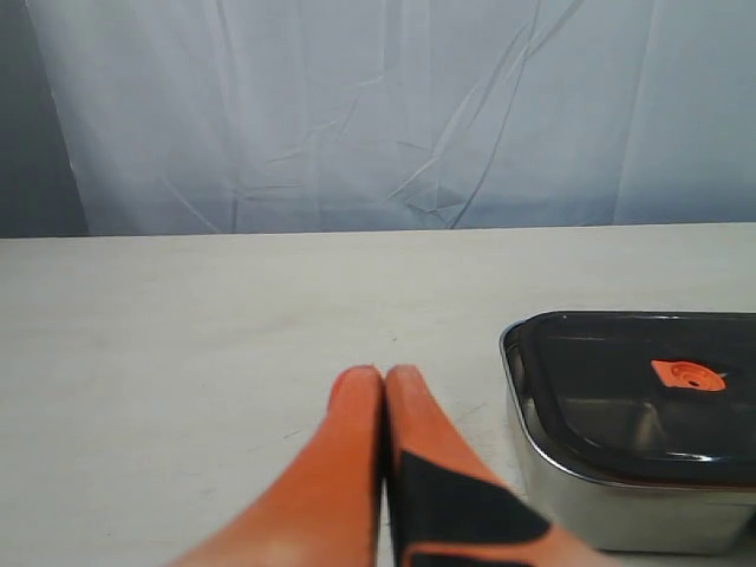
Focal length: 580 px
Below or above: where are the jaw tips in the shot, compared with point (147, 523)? above
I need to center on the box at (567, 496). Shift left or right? right
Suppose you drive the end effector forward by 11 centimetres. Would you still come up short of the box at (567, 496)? yes
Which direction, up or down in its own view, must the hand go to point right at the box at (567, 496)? down
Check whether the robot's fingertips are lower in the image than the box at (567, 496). no
